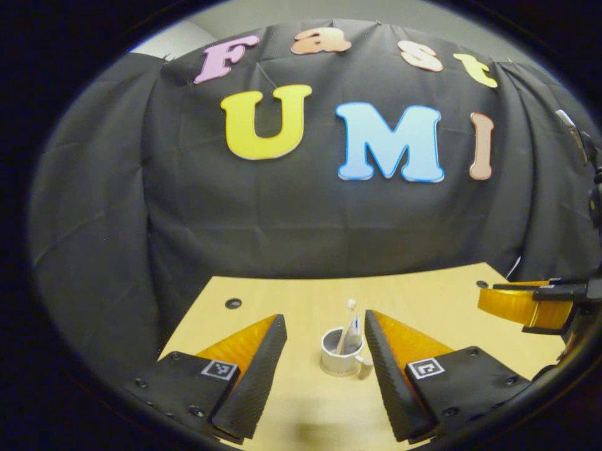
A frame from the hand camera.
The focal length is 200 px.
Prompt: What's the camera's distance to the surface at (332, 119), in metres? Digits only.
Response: 0.490

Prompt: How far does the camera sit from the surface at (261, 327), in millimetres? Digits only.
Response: 114

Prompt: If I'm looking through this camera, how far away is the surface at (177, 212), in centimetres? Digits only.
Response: 66.6

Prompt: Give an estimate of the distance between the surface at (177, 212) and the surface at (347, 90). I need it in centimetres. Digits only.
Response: 74.5

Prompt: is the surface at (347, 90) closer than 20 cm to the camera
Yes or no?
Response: No

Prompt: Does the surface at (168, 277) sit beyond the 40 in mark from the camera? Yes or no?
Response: No

